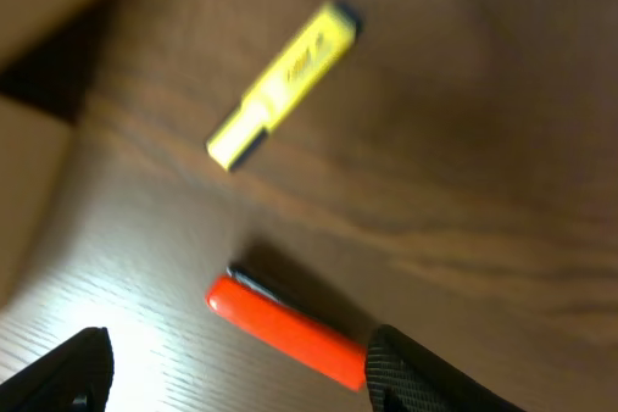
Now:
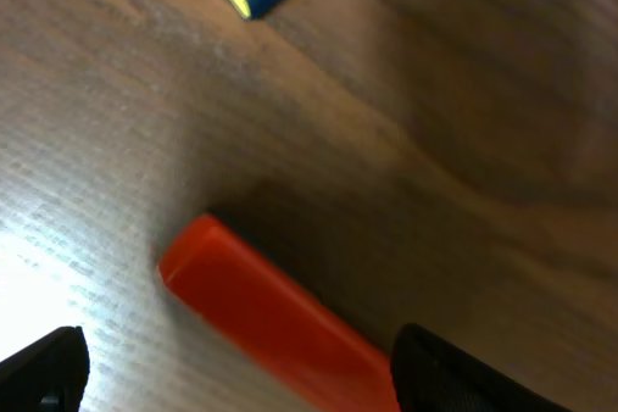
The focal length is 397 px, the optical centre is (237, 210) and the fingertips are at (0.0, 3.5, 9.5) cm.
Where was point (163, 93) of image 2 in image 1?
[195, 212]
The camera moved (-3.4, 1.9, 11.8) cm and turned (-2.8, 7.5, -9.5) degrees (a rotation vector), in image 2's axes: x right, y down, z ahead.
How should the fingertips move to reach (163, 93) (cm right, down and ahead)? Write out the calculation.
Same point in image 1: (195, 212)
Lens distortion: small
Corrected for the turn = (195, 212) rotated by (2.8, -7.5, 9.5) degrees = (143, 181)
Disparity in y = 181 - 93 = 88 px
Pixels from centre = 181 - 210 = -29 px
Depth = (focal length * move down - pixels from centre * move ahead) / disparity = (397 * 1.9 - (-29) * 11.8) / 88 = (754.3 - (-342.2)) / 88 = 1096.5 / 88 = 12.5 cm
Right of the camera = (x - centre x) * depth / focal length = (163 - 237) * 12.5 / 397 = -2.3 cm
Down from the camera = (y - centre y) * depth / focal length = (93 - 210) * 12.5 / 397 = -3.7 cm
Offset = (right, down, depth) - fingertips = (-2.3, -3.7, 12.5) - (0.0, 3.5, 9.5) = (-2.3, -7.2, 3.0) cm
If I closed now, would that point be between the fingertips? no
